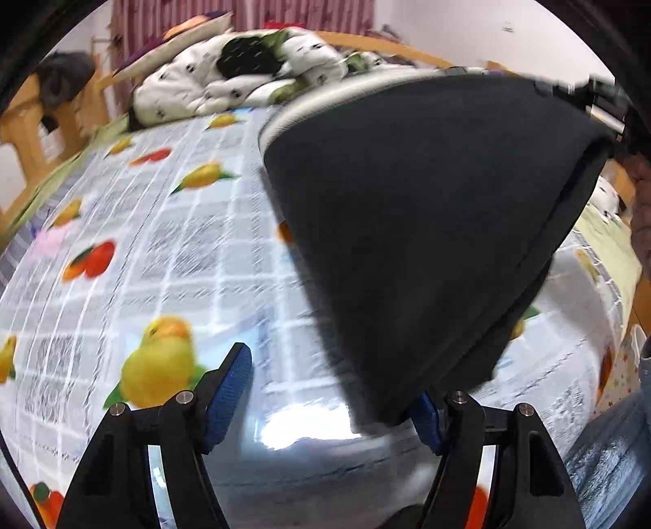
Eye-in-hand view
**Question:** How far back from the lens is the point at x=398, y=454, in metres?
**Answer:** About 0.101 metres.

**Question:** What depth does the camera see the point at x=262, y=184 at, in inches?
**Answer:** About 9.9 inches.

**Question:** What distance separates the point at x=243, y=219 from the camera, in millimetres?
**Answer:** About 211 millimetres.

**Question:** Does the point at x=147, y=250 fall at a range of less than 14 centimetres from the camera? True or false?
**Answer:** False.

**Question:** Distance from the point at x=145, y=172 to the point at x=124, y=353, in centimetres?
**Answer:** About 29.8 centimetres.

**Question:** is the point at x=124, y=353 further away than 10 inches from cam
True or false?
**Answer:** False.

